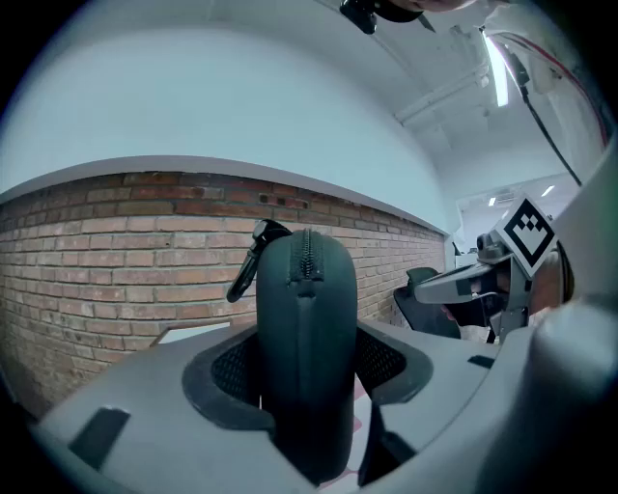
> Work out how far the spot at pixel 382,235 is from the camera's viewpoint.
963 millimetres
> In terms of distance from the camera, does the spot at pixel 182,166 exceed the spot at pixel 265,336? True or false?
true
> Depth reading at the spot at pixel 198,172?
398 millimetres
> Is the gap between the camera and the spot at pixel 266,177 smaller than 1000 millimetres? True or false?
true
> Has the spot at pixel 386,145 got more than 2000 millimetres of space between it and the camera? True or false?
false
